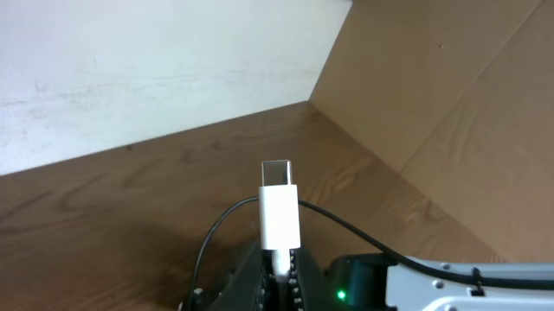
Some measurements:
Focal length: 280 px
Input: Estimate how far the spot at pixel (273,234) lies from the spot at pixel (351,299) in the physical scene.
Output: 16.8cm
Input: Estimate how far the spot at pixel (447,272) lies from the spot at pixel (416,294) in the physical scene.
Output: 2.7cm
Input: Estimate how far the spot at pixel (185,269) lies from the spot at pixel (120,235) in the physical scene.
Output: 12.4cm
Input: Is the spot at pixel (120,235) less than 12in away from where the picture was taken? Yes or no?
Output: no
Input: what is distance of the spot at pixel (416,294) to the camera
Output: 19.7cm
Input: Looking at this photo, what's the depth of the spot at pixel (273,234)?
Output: 8.4cm
